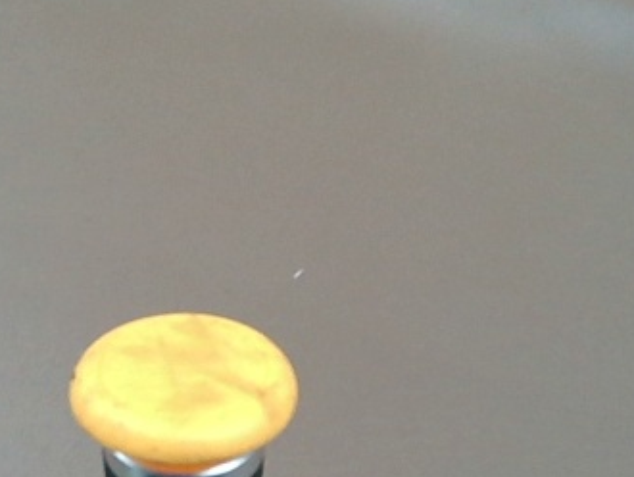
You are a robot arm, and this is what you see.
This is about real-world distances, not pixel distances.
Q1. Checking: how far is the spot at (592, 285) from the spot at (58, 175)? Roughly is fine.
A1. 0.22 meters

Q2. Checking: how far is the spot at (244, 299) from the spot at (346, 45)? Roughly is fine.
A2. 0.18 meters

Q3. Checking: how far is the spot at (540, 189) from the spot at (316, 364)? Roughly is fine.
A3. 0.13 meters

